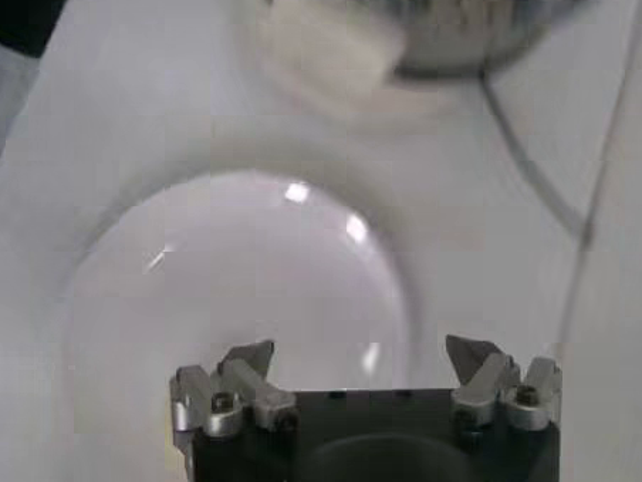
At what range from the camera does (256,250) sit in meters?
0.449

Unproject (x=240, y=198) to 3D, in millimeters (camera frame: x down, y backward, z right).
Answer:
(-39, -439, -73)

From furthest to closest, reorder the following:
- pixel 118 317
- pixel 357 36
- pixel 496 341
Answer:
1. pixel 496 341
2. pixel 118 317
3. pixel 357 36

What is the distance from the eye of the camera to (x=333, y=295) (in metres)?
0.459

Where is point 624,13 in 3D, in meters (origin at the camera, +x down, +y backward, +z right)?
(-0.284, -0.561, 0.379)

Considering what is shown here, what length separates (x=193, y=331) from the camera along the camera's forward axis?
43.8cm

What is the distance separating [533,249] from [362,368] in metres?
0.234

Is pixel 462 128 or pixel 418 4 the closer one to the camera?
pixel 418 4

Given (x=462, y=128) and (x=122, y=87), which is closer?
(x=122, y=87)

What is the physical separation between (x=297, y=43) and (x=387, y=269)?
0.784ft

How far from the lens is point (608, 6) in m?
0.558

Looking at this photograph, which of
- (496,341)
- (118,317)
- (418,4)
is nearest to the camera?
(418,4)

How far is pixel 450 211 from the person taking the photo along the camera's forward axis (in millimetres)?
497

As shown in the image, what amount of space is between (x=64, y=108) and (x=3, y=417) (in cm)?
27.3

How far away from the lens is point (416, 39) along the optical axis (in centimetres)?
34.3

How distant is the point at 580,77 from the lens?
540mm

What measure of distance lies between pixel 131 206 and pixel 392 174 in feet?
0.841

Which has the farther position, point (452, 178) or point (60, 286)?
point (452, 178)

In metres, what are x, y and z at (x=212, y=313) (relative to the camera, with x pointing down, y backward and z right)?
(0.068, -0.442, -0.100)

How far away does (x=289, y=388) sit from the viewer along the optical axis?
449 millimetres

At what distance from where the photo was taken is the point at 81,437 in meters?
0.413

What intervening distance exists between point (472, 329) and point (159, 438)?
0.324 metres

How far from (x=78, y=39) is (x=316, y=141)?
0.236m
